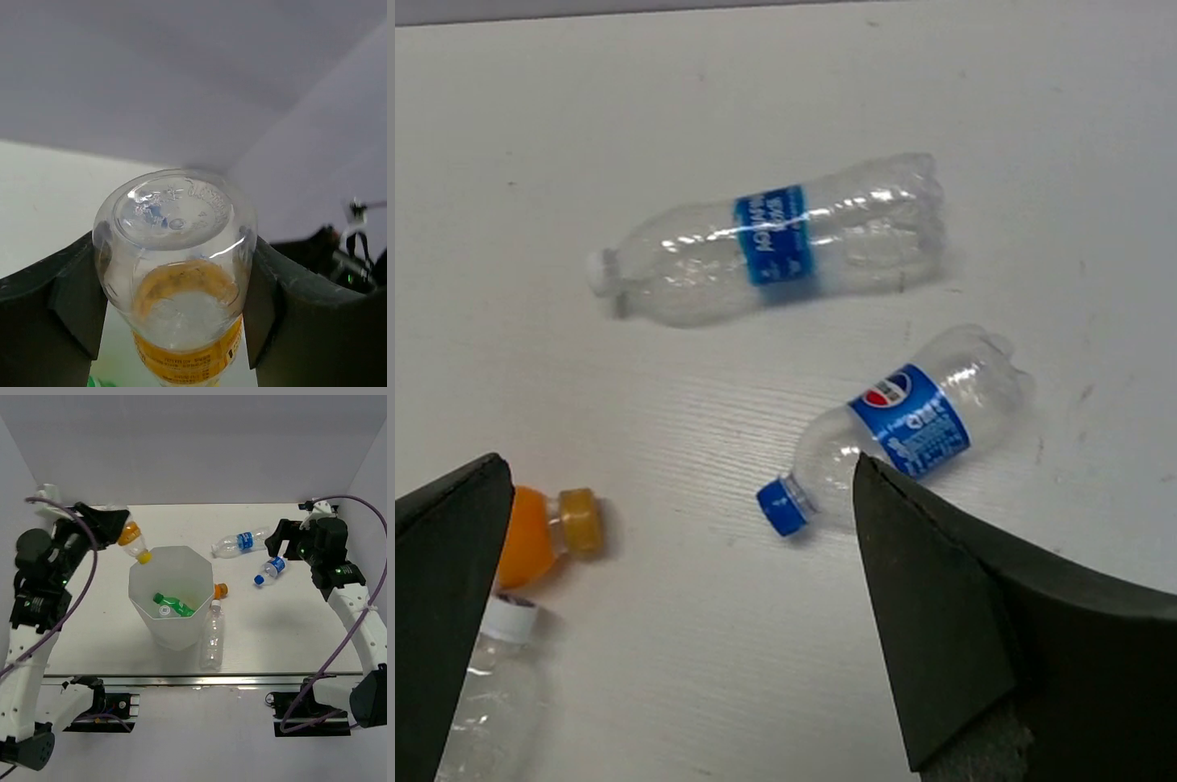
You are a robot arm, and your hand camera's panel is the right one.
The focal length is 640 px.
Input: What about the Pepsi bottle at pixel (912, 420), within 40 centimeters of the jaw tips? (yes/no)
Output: yes
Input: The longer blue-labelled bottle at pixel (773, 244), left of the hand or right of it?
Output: right
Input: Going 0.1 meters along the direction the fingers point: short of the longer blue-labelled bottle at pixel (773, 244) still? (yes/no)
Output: yes
